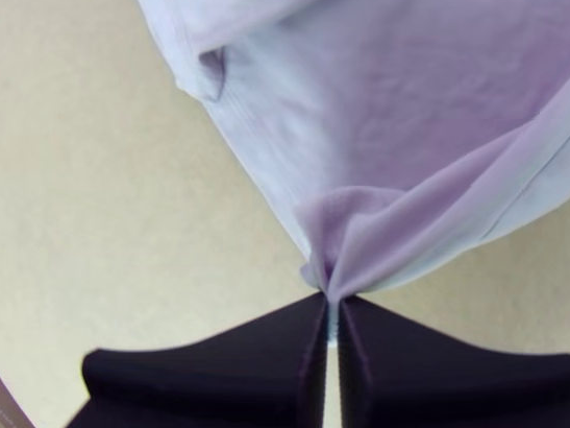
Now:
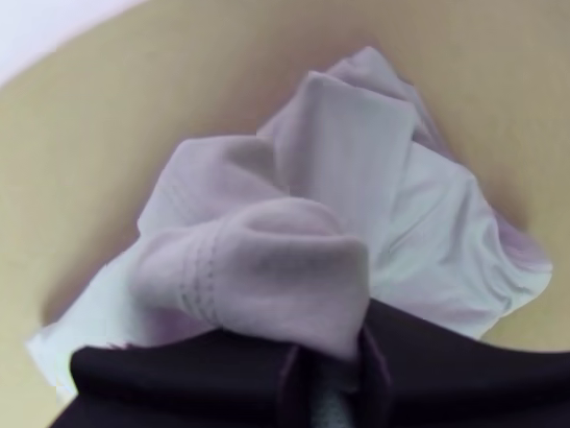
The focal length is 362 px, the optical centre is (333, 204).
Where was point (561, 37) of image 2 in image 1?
out of view
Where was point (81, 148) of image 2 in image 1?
out of view
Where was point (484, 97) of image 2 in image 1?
out of view
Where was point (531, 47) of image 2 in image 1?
out of view
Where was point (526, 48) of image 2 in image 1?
out of view
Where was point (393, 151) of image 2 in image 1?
out of view
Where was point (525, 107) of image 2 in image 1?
out of view
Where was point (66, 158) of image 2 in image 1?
out of view
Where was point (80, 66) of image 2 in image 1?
out of view
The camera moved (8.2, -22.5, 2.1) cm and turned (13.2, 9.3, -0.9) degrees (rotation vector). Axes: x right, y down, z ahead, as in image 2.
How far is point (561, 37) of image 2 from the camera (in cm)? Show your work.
In image 1: out of view, so can't triangulate
Depth by eye ≈ 34.5 cm
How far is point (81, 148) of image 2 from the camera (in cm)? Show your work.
In image 1: out of view, so can't triangulate
Depth by eye ≈ 21.2 cm
